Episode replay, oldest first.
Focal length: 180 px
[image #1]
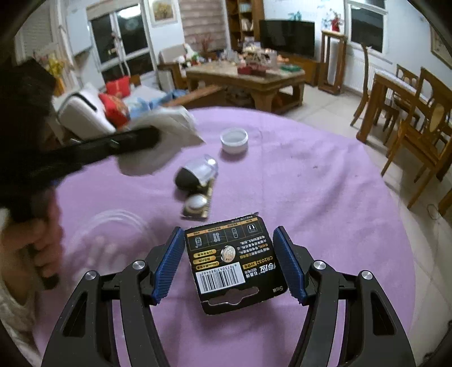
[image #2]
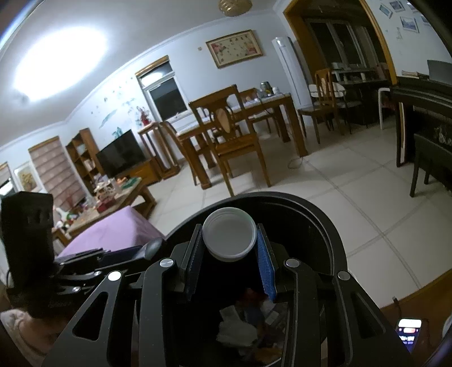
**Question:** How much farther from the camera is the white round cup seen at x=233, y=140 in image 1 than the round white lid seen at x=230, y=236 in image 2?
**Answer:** 12.6 cm

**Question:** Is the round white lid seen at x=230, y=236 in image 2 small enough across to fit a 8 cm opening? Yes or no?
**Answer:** Yes

